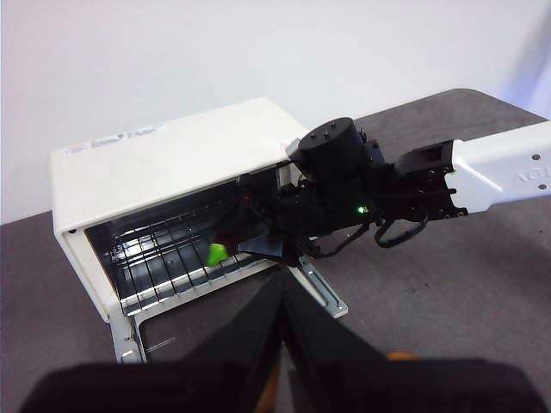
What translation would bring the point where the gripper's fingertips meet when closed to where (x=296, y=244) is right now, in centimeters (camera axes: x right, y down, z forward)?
(1.7, 1.9, 37.8)

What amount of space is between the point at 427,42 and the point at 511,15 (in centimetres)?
30.4

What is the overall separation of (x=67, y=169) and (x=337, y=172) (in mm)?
374

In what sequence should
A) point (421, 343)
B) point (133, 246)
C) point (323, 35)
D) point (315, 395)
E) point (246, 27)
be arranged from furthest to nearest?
point (323, 35)
point (246, 27)
point (133, 246)
point (421, 343)
point (315, 395)

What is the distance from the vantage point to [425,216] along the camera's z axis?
0.404 metres

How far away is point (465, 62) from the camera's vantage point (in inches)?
44.33

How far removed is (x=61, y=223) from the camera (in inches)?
17.34

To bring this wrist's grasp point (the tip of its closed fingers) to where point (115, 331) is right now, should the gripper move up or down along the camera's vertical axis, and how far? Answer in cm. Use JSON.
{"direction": "down", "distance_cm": 13.4}

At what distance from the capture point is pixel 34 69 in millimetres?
671

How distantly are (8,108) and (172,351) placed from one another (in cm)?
51.8

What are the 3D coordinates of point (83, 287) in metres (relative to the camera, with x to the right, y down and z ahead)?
(-0.325, 0.132, 0.642)

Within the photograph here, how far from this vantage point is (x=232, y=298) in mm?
606

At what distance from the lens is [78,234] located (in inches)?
17.74

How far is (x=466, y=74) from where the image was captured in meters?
1.156

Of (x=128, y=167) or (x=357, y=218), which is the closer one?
(x=357, y=218)

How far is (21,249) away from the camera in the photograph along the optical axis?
2.382 ft

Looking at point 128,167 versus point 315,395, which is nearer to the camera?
point 315,395

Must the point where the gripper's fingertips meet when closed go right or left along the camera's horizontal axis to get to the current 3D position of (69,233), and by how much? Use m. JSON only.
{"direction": "left", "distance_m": 0.241}

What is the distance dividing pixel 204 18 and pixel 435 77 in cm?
67.8

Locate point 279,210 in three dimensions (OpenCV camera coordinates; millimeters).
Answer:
(-4, 4, 482)

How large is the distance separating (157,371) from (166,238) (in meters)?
0.632

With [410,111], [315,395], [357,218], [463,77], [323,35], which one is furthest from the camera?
[463,77]

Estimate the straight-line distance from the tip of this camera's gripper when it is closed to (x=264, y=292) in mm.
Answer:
13

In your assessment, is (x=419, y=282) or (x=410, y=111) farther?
(x=410, y=111)

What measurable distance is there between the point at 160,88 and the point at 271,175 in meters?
0.368

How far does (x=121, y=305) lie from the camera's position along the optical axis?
21.35 inches

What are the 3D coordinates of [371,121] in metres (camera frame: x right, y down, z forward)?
(0.236, -0.226, 1.034)
